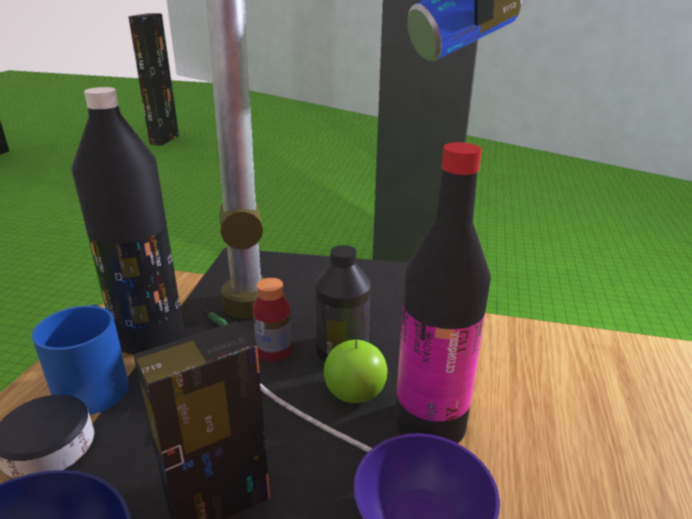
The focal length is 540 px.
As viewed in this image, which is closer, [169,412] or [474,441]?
[169,412]

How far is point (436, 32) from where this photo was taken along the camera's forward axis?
60.7 centimetres

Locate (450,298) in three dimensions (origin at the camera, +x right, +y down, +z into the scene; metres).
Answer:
(0.088, 0.033, 0.461)

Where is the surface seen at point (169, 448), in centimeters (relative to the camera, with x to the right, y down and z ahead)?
(-13.3, 14.2, 40.8)

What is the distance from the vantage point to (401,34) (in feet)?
4.601

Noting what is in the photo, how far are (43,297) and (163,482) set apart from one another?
1.673 meters

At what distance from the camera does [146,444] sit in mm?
551

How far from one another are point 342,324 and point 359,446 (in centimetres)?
14.1

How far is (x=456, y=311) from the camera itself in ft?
1.533

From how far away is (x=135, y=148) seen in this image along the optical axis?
580 mm

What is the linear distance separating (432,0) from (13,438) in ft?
2.047

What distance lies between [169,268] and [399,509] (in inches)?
14.90

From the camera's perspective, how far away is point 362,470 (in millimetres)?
474

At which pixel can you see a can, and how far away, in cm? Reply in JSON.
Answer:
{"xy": [44, 435], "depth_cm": 51.5}

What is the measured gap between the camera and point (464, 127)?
1.477 metres

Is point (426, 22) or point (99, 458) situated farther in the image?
point (426, 22)

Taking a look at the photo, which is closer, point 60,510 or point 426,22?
point 60,510

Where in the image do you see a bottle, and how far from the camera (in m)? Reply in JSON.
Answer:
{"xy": [126, 227], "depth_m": 0.594}

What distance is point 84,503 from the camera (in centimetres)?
46.5
